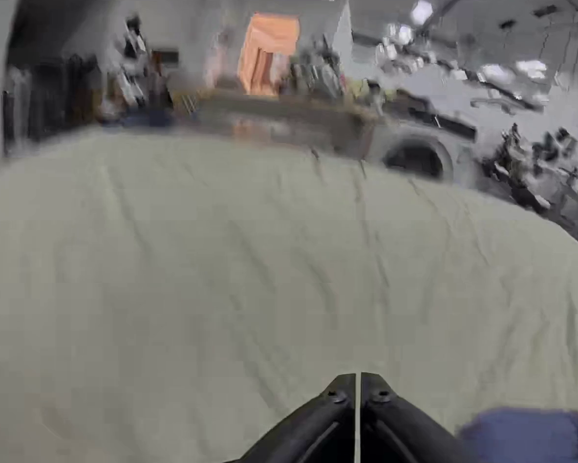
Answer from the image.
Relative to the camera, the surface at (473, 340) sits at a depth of 26.6 cm.
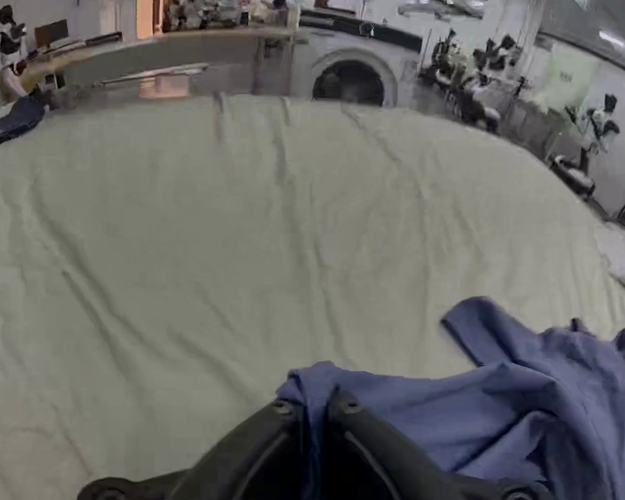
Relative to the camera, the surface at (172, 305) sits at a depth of 21.4 cm.
